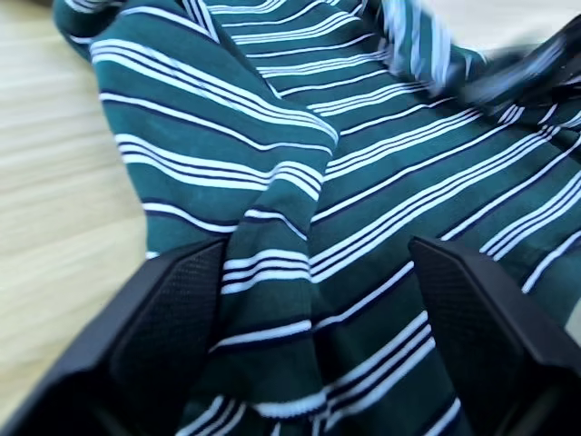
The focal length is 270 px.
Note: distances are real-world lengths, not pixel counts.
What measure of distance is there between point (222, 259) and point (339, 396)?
0.06m

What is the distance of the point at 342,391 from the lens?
3.72 inches

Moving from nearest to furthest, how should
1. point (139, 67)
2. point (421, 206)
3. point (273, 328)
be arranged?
point (273, 328), point (139, 67), point (421, 206)

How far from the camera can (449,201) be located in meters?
0.15

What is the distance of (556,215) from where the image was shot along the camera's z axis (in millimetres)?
156

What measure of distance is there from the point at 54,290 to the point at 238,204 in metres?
0.07

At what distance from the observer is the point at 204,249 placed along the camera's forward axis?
8.1 cm

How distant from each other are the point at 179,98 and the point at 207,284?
79mm

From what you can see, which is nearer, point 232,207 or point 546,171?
point 232,207

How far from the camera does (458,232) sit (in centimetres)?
13.8

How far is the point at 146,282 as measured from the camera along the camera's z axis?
0.06 metres

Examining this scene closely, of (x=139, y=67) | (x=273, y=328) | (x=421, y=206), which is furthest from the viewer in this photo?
(x=421, y=206)

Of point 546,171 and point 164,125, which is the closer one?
point 164,125

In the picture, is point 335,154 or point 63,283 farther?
point 335,154

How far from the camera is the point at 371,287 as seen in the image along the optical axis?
11.1 cm

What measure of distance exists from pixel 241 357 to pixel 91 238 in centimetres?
7.2

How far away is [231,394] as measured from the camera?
0.253 ft

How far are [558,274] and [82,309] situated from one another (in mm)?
198

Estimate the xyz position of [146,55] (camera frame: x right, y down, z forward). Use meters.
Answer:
(-0.060, -0.069, 0.108)

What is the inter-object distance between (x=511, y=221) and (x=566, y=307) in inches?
1.95

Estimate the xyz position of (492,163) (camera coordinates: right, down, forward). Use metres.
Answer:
(0.124, -0.044, 0.176)

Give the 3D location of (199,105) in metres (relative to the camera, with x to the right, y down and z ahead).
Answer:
(-0.041, -0.053, 0.115)

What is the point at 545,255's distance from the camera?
5.37 inches
